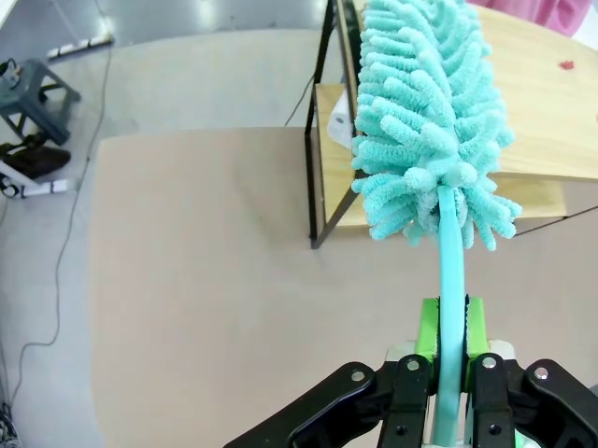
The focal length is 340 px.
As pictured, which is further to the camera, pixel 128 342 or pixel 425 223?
pixel 128 342

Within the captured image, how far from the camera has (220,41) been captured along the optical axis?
159.0 cm

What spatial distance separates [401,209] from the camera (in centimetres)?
15.9

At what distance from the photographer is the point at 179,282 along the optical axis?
48.6cm

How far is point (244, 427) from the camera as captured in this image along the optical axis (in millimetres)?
463

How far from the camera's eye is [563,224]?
638 millimetres

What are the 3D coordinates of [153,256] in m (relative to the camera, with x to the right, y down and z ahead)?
(-0.233, 0.022, 0.481)

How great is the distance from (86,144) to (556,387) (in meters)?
1.803

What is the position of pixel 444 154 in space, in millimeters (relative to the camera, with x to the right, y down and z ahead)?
(62, -39, 139)

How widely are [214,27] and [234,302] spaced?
1733mm

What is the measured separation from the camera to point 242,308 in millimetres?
506

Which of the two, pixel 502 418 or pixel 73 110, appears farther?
pixel 73 110

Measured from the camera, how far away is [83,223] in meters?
1.326

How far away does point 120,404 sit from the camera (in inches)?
16.27

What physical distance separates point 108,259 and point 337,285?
1.229 feet

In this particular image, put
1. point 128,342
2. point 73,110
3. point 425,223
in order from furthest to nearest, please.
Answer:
point 73,110 → point 128,342 → point 425,223

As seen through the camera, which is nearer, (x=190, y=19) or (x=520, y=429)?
(x=520, y=429)

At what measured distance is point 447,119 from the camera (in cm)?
14.5

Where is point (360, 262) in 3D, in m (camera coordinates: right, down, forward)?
(0.095, 0.037, 0.585)

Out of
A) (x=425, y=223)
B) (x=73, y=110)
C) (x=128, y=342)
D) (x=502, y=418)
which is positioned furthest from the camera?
(x=73, y=110)

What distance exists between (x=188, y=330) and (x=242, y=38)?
1.724 metres

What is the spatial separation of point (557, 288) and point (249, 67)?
1660mm
